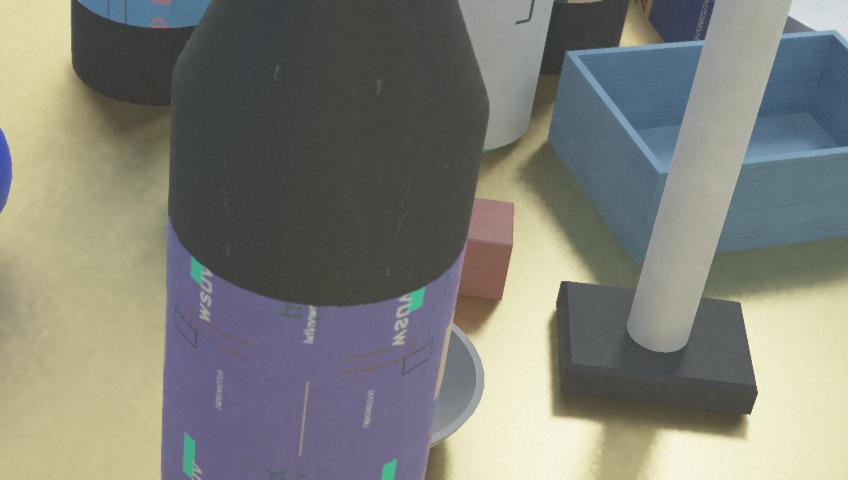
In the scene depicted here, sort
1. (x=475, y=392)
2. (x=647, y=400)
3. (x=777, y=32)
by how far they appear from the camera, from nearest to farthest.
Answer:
(x=777, y=32), (x=475, y=392), (x=647, y=400)

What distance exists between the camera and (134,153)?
2.135ft

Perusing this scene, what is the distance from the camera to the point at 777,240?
25.76 inches

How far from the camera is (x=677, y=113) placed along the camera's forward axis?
2.336 ft

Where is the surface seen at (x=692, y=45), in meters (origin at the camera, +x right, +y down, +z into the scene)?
(0.121, -0.088, 0.689)

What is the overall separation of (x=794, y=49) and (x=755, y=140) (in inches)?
1.80

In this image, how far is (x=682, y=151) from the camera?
521mm

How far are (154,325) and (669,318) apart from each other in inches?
7.47

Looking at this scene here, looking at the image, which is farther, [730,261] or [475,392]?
[730,261]

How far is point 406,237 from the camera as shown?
35.2 cm

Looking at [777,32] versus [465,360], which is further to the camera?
[465,360]

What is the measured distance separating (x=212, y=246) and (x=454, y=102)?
66mm

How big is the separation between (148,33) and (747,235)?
0.27 metres

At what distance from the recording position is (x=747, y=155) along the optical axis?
704 mm

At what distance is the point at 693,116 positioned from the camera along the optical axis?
512 mm

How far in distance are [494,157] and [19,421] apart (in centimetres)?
25.4

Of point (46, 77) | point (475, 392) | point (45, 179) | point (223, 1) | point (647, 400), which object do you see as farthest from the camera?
point (46, 77)

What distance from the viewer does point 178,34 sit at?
2.169ft

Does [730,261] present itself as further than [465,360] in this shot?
Yes

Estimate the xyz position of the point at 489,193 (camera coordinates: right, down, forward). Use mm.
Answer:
(28, -20, 660)

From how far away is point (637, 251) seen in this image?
62.9cm

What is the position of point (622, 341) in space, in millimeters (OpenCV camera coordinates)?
(74, 38, 570)

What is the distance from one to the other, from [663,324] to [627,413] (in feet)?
0.12
